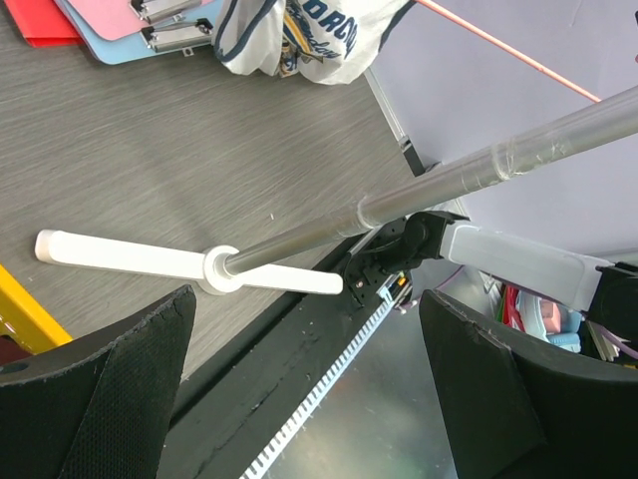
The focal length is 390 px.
distance from camera to the spot at pixel x=346, y=151:
0.672 metres.
camera range to the spot at pixel x=613, y=67:
0.602 metres.
the spot at pixel x=228, y=366 distance from lens:
0.474 metres.
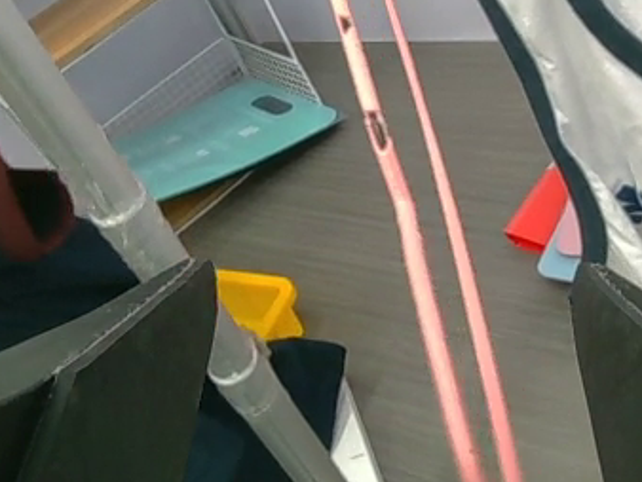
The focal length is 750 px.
distance from camera to the spot at pixel x=75, y=469:
0.092 metres.
camera range to the spot at pixel x=54, y=120:
0.259 metres.
the spot at pixel x=105, y=429 distance from lens:
0.100 metres.
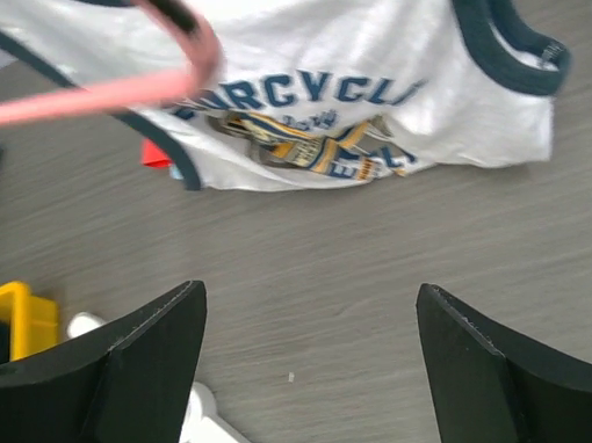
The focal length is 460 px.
distance from camera to the spot at pixel x=253, y=122:
0.373 metres.
camera range to the spot at pixel x=87, y=375:
0.076 metres.
the spot at pixel x=362, y=2 distance from lens:
0.232 metres.
